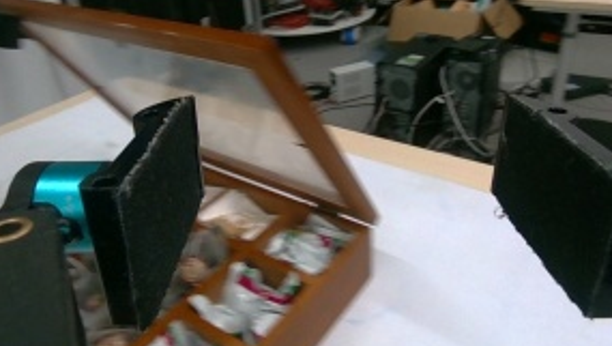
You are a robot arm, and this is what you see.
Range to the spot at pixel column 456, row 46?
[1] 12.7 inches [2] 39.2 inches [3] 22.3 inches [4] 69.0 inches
[4]
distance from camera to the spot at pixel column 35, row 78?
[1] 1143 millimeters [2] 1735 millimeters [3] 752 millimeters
[2]
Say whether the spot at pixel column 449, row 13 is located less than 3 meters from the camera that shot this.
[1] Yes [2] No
[1]
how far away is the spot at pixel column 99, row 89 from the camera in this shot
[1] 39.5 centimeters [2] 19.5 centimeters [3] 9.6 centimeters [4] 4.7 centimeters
[1]
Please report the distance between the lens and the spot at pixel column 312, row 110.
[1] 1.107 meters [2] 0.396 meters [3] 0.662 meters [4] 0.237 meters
[4]
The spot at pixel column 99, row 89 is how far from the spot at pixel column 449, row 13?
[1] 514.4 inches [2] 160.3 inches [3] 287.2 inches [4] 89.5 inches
[4]
